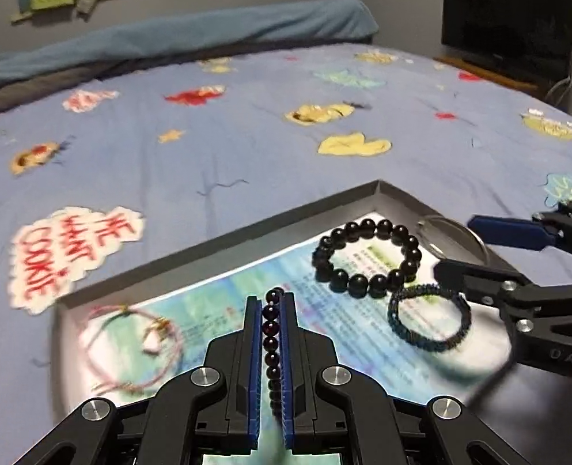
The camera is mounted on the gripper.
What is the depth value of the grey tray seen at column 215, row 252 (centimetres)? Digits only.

26.3

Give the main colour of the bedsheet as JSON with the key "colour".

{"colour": "blue"}

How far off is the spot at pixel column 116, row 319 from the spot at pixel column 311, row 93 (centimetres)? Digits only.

56.4

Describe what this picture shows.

A black gripper reaches over a shallow container holding several bracelets, one of them between its jaws, on a patterned cloth.

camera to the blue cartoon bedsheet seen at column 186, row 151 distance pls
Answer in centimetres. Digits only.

46.5

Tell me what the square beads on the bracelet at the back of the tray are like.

The beads on that bracelet are round rather than square, and they are dark and shiny.

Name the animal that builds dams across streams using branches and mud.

The beaver builds dams across streams using branches and mud.

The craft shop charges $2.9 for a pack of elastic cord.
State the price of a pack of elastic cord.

A pack of elastic cord costs $2.9.

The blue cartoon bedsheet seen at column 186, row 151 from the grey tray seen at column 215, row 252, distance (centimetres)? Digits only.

25.2

